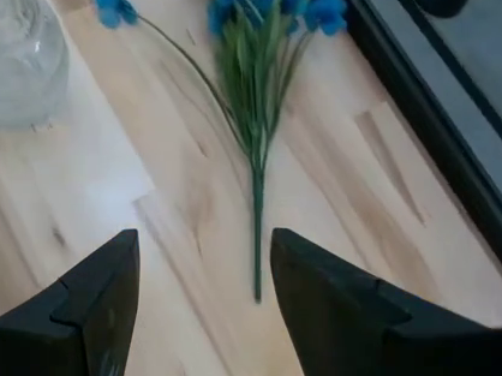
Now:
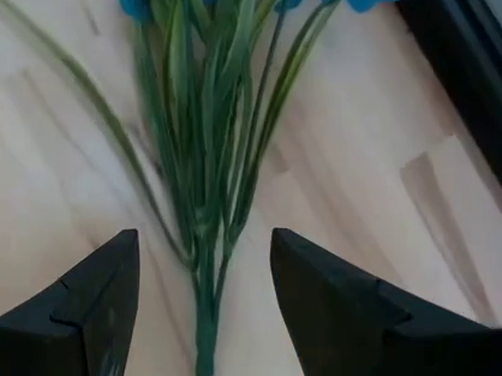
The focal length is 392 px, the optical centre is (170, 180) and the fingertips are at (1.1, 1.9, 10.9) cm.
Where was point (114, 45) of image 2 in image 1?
[202, 49]
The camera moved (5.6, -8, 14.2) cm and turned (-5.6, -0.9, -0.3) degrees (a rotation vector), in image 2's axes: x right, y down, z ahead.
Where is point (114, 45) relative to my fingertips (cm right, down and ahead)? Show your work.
In image 1: (202, 49)
Lens distortion: small
Corrected for the turn = (202, 49) rotated by (5.6, 0.9, 0.3) degrees = (210, 5)
Parallax in x = 210 - 114 = 96 px
Pixels from centre = 210 - 170 = 40 px
Depth = (focal length * move right - pixels from centre * move ahead) / parallax = (392 * 5.6 - 40 * 14.2) / 96 = (2195.2 - 568) / 96 = 1627.2 / 96 = 16.9 cm
Right of the camera = (x - centre x) * depth / focal length = (114 - 170) * 16.9 / 392 = -2.4 cm
Down from the camera = (y - centre y) * depth / focal length = (45 - 180) * 16.9 / 392 = -5.8 cm
Offset = (right, down, depth) - fingertips = (-2.4, -5.8, 16.9) - (1.1, 1.9, 10.9) = (-3.5, -7.7, 6.0) cm
If I closed now, would that point be between the fingertips? no
